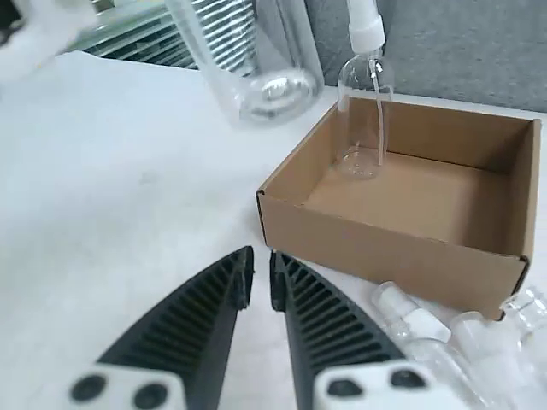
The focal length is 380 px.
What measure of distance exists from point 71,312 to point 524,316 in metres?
0.272

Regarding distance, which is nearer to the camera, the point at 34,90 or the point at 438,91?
the point at 438,91

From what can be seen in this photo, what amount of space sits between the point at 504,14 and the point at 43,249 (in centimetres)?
43.3

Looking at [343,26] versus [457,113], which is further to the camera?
[343,26]

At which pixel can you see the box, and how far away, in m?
(402, 192), 0.307 m

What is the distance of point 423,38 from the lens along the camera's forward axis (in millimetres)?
390

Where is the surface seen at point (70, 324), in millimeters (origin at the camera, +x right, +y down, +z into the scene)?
(-131, 74, 240)

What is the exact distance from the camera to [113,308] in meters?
0.246

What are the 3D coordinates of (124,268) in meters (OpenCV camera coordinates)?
(-0.110, 0.044, 0.271)

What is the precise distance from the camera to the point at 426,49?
1.295 feet

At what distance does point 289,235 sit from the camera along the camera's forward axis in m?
0.250

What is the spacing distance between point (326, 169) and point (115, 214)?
0.180 m

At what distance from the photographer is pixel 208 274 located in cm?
11.8

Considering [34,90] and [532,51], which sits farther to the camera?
[34,90]

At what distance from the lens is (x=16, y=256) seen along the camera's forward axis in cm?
29.0

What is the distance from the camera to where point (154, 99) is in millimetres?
485

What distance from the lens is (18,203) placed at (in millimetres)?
340

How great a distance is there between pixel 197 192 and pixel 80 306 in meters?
0.125
